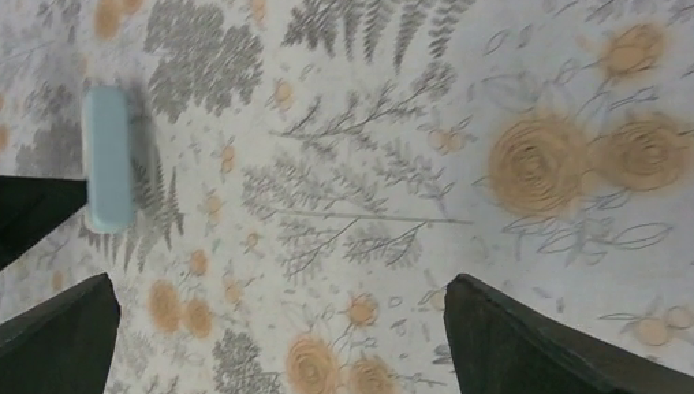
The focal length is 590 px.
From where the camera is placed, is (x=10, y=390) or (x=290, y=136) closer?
(x=10, y=390)

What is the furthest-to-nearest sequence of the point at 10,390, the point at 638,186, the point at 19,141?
the point at 19,141 → the point at 638,186 → the point at 10,390

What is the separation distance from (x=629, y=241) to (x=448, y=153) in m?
0.085

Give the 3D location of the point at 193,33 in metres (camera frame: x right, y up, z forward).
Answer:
(-0.106, 0.112, 0.397)

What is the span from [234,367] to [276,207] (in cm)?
11.5

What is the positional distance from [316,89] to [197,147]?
11.1 cm

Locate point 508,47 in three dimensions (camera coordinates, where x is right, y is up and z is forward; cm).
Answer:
(6.9, 6.5, 26.6)

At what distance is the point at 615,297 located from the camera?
243 millimetres

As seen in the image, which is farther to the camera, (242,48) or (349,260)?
(242,48)

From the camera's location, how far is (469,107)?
0.912ft

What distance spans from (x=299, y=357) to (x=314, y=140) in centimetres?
12.8

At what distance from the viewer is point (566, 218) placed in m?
0.254

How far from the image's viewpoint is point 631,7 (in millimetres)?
237

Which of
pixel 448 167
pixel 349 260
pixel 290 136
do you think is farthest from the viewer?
pixel 290 136

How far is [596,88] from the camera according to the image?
245 mm

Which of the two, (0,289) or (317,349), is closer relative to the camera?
(317,349)

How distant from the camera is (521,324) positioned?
4.17 inches

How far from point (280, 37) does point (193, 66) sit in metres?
0.083

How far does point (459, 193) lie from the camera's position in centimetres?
28.2

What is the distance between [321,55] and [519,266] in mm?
154

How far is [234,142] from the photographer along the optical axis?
0.377 m

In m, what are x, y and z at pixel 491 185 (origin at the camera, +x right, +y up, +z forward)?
(0.063, 0.005, 0.273)

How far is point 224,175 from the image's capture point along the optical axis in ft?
1.255
